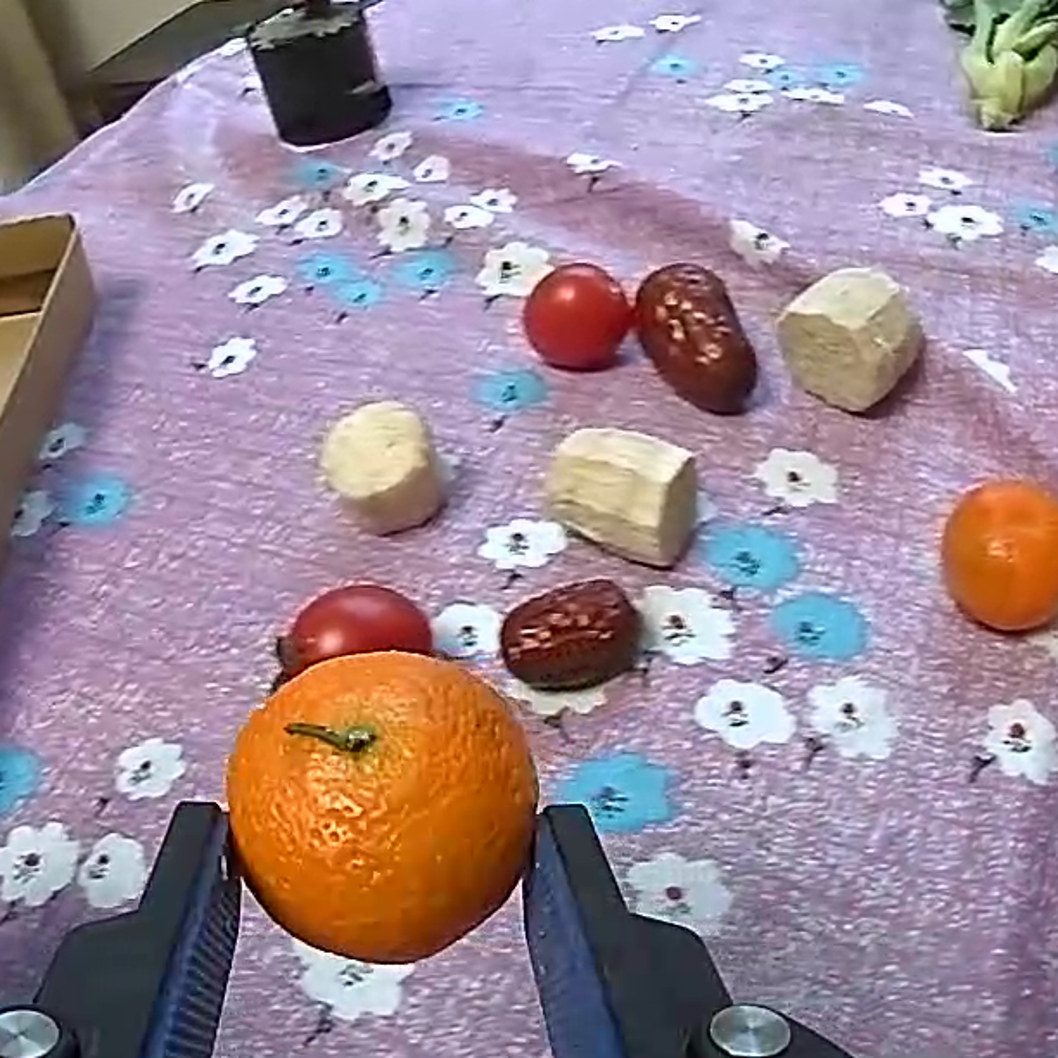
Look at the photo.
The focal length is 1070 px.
> After turning the image 90 degrees clockwise, is the orange at (379, 785) above or below the date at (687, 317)?
above
> Assuming they are the same real size, which would fill less of this camera's frame, the date or the orange at (379, 785)?
the date
> If the date were moved to exactly where the orange at (379, 785) is, would it look smaller in the photo?
no
> On a slide of this picture viewed from its printed side, which way from the date is the orange at (379, 785), left or right?
left
